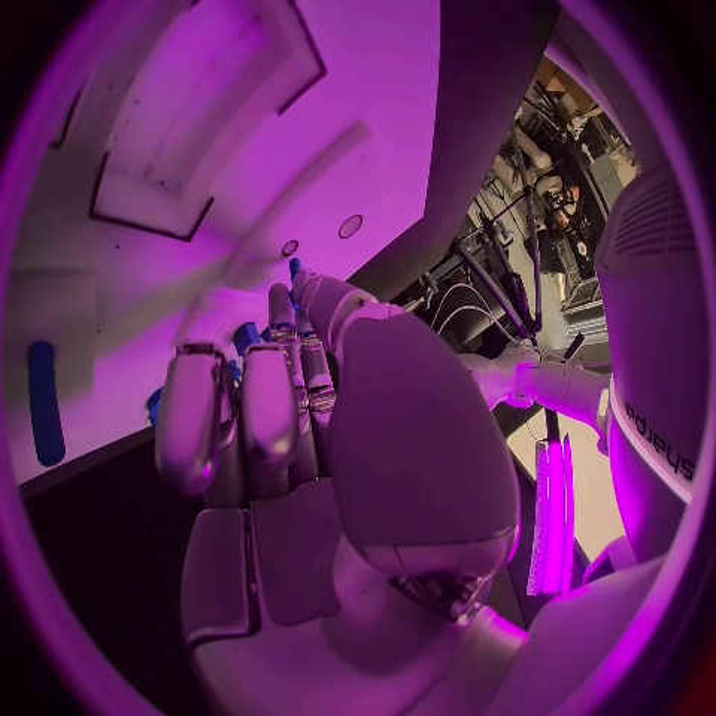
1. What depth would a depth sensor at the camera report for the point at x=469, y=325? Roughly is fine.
56 in
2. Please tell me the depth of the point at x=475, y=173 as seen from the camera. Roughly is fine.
8 in
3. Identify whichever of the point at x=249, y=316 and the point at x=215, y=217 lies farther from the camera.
the point at x=249, y=316
